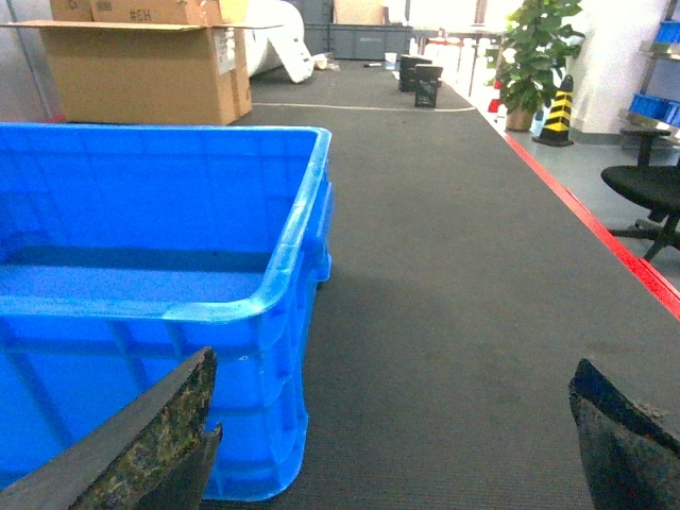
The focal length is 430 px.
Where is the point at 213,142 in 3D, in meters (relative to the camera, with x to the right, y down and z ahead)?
(-0.151, -0.135, 0.472)

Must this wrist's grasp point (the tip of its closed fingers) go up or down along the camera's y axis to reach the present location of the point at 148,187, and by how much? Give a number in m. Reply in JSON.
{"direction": "up", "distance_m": 0.113}

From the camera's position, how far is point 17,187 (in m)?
0.513

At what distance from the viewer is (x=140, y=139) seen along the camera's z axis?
1.562 ft

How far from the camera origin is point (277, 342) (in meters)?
0.228

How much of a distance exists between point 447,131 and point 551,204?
52.4cm

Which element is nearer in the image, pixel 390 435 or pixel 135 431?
pixel 135 431

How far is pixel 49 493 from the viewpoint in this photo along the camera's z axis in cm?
6.2

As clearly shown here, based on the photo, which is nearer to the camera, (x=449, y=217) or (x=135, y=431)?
(x=135, y=431)

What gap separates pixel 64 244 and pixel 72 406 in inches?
15.82

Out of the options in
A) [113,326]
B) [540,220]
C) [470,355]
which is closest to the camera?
[113,326]

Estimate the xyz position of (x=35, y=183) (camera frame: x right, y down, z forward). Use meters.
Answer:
(-0.378, -0.097, 0.509)

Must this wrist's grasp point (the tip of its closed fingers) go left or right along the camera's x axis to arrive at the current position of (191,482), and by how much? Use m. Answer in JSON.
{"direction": "left", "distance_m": 0.041}

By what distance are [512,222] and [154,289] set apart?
53.8cm

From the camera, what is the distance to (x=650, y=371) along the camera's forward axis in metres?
0.400

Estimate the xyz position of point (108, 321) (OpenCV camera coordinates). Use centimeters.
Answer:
(-11.1, 2.7, 19.5)

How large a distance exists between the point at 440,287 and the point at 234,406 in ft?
1.105

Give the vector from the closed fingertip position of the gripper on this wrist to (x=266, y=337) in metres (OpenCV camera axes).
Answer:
(-0.050, 0.014, 0.112)

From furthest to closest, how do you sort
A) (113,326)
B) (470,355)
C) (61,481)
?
1. (470,355)
2. (113,326)
3. (61,481)

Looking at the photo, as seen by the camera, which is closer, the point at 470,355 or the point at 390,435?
the point at 390,435

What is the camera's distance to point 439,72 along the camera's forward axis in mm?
1415

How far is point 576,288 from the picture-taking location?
522 millimetres

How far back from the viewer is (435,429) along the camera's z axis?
33.8cm

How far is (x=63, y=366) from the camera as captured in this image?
215 millimetres

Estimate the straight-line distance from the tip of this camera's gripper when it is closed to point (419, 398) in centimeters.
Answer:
28.5

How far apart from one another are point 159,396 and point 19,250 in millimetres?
604

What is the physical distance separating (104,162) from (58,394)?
35.1 cm
